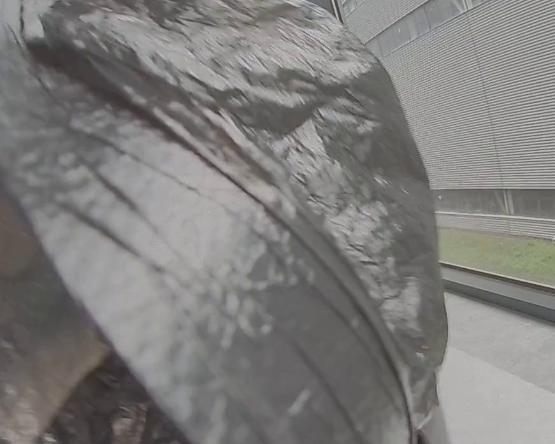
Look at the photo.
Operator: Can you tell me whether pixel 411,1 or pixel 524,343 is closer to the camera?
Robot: pixel 524,343
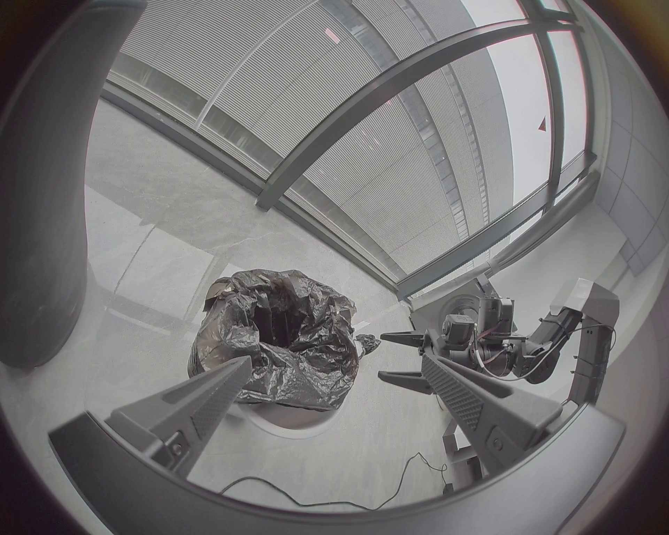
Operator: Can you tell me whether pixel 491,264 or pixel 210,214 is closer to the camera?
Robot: pixel 210,214
